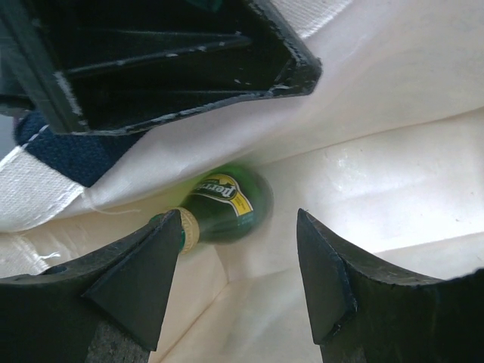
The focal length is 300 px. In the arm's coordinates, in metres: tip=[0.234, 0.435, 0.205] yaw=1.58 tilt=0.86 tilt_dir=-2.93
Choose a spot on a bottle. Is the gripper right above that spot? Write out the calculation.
Bottle: at (229, 203)
Where the gripper would land: (284, 189)
Gap right in the image ≈ -0.025 m
Gap up in the image ≈ -0.002 m
Image right, in the arm's axes = (cos(yaw), sin(yaw)) = (cos(1.58), sin(1.58)) = (-0.009, 1.000)
Image up, in the arm's axes = (-sin(yaw), cos(yaw)) = (-1.000, -0.009)
Move = gap right × image right + gap up × image up = -0.025 × (-0.009, 1.000) + (-0.002) × (-1.000, -0.009) = (0.002, -0.025) m
Target = tip + move = (0.234, 0.435) + (0.002, -0.025) = (0.236, 0.410) m
Length of the move = √(0.002² + (-0.025)²) = 0.025 m
Lined up (within 0.02 m)? 0.025 ≥ 0.02, so no
